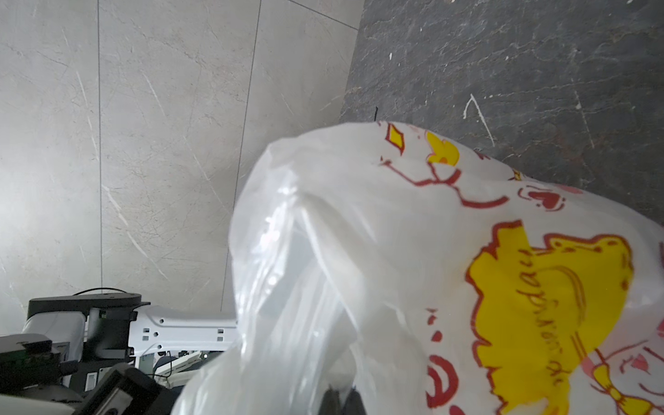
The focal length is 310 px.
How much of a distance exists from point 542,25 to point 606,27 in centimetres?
5.6

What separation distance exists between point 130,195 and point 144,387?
568 millimetres

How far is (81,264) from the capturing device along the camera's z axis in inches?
25.45

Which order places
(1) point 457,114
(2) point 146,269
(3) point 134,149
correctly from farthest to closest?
(2) point 146,269, (3) point 134,149, (1) point 457,114

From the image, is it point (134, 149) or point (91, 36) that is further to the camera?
point (134, 149)

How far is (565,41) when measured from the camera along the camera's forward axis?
0.258 metres

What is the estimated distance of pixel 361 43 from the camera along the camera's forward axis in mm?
599

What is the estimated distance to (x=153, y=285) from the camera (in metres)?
0.711

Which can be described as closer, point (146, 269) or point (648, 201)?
point (648, 201)

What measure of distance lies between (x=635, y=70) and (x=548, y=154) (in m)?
0.072

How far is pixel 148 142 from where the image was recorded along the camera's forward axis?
62.0cm

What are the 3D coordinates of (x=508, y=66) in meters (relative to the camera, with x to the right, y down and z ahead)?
(0.175, -0.128, 0.304)

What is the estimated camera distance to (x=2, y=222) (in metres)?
0.582

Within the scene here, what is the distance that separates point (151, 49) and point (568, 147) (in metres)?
0.642

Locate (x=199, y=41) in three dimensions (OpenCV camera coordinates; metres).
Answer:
(-0.239, -0.281, 0.598)

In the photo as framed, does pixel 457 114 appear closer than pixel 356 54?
Yes

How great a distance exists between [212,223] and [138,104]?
9.94 inches

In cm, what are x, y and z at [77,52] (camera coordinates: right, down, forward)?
(-41.5, -23.5, 54.6)

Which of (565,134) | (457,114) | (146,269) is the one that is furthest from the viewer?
(146,269)

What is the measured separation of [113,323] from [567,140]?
1.838 ft

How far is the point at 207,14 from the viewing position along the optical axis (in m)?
0.589

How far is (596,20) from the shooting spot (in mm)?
239

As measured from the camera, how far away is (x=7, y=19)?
0.507 meters
